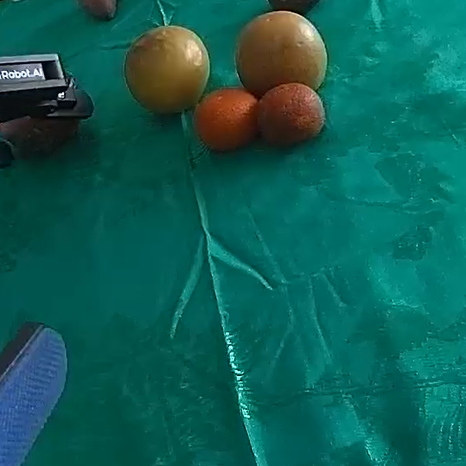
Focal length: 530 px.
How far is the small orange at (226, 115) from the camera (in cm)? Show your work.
Actual size ≈ 3.1 cm
Opposite edges: (226, 88), (226, 150)
Size in the image = 150 − 88 = 62 px
Depth = focal length × actual size ÷ size in the image = 530 × 3.1 ÷ 62 = 26.5 cm
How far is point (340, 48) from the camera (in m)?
0.308
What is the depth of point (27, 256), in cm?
26.6
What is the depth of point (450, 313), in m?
0.181
